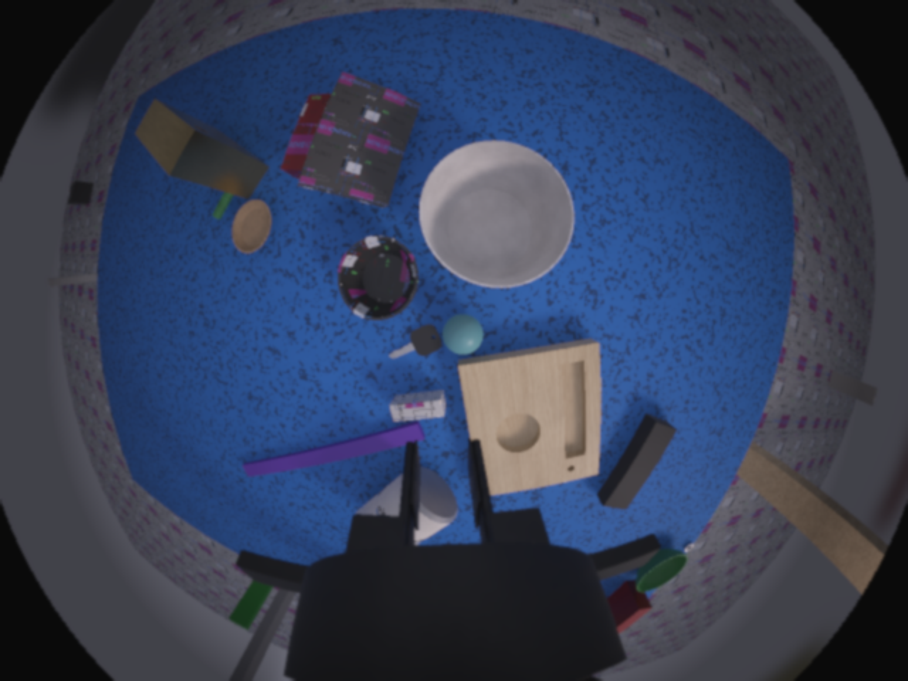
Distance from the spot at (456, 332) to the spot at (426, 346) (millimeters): 48 mm
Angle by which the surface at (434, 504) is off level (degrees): 89°
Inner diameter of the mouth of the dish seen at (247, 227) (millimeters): 58 mm
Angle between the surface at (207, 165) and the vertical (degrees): 0°
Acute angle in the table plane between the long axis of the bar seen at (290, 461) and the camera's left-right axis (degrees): 20°
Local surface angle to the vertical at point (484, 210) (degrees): 90°
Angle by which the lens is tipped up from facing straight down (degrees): 11°
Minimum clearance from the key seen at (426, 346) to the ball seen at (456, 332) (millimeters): 9 mm
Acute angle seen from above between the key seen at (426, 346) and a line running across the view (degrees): 24°
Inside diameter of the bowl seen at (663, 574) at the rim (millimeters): 101 mm
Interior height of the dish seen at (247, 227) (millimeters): 9 mm
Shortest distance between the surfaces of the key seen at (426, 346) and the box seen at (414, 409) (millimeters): 38 mm
